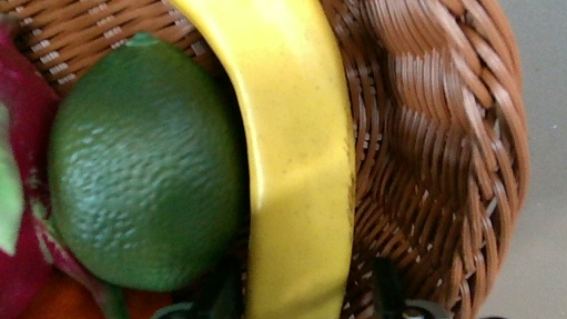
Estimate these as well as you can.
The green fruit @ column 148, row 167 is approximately 0.06 metres in width.
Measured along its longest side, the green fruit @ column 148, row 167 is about 0.08 metres.
